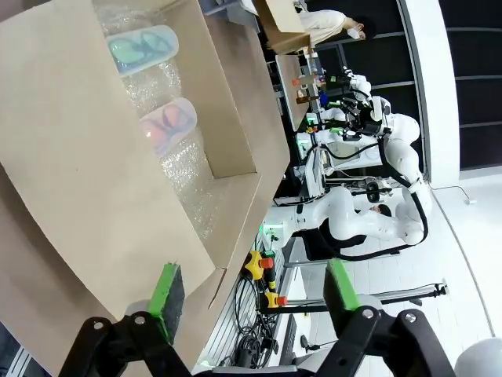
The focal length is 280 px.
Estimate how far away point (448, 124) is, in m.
3.950
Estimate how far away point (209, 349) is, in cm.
70.3
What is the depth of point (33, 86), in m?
0.165
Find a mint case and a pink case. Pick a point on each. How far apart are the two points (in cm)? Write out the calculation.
Mint case: at (140, 48), depth ≈ 35.1 cm
Pink case: at (167, 123), depth ≈ 42.5 cm
Gap across the image ≈ 10.2 cm
Depth gap = 42.5 − 35.1 = 7.4 cm
Straight-line distance = √(gap across the image² + depth gap²) = √(10.2² + 7.4²) = 12.6 cm
